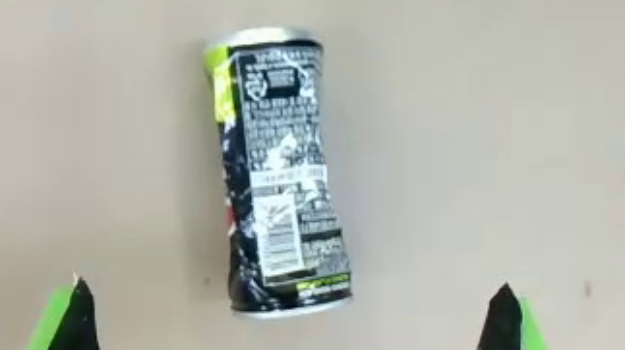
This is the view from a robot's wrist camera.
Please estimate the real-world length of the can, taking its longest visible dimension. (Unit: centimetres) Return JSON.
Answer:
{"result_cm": 11.2}
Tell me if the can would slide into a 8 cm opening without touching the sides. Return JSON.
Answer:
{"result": true}
